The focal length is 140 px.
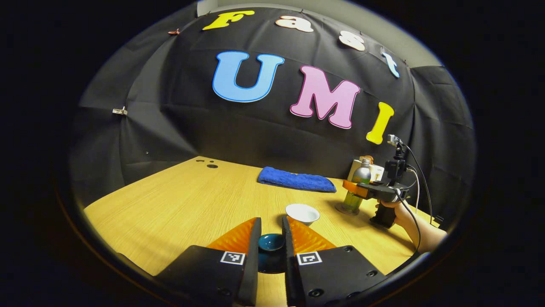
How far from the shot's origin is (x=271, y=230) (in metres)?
0.25

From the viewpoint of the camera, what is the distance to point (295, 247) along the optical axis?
79 mm

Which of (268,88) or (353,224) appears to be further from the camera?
(268,88)

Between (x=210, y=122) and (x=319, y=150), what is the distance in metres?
0.58

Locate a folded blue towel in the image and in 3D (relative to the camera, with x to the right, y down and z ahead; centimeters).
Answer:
(296,182), at (10.3, 13.0, 55.7)

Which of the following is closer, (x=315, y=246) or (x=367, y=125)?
(x=315, y=246)

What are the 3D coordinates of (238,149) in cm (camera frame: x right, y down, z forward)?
(-17.0, -3.2, 67.1)

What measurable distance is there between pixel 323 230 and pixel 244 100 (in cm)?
63.3

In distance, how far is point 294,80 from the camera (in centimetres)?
56.2

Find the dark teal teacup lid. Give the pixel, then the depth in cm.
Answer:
(271, 241), 10.4 cm

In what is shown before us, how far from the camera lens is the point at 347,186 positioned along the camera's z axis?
33.8cm

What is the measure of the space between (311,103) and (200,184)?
0.63 m

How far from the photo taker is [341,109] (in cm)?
62.1

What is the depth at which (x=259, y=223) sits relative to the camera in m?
0.12

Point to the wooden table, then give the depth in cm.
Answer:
[179, 204], 24.2 cm

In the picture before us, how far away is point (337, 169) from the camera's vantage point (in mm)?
757

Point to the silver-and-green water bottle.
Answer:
(352, 202)

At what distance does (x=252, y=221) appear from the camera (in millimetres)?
129

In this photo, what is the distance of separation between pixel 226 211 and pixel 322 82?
0.74 metres

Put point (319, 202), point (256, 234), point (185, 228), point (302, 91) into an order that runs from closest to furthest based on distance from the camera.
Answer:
point (256, 234) → point (185, 228) → point (319, 202) → point (302, 91)

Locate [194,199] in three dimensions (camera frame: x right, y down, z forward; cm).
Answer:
(-19.9, 12.9, 28.9)
